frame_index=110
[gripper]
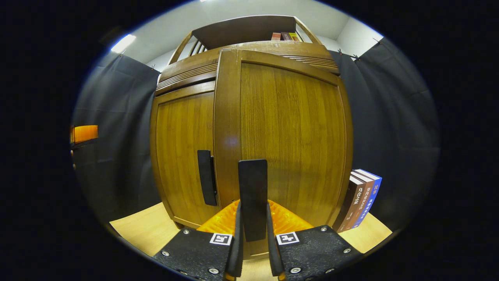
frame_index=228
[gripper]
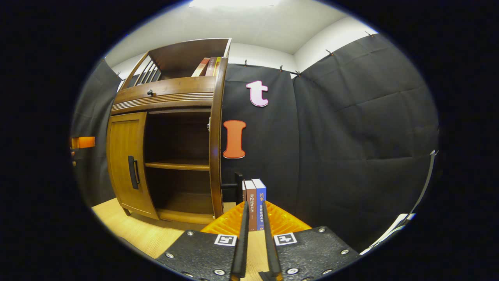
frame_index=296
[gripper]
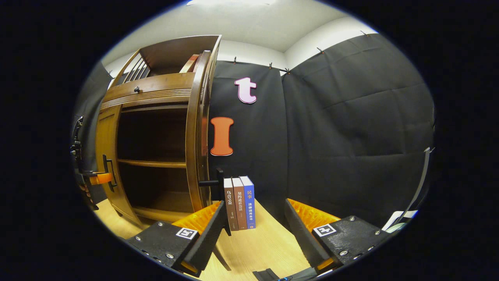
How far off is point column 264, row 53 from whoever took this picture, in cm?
161.4 cm

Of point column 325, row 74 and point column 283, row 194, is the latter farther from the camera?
yes

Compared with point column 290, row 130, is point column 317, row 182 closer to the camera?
yes

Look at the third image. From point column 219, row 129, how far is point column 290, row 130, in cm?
59.2 cm

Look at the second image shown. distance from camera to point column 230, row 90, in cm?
96.7 cm

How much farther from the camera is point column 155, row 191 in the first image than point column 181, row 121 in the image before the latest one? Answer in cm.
18.6 cm

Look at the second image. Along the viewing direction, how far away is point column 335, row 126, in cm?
66.0 cm

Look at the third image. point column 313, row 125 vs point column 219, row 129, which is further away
point column 219, row 129

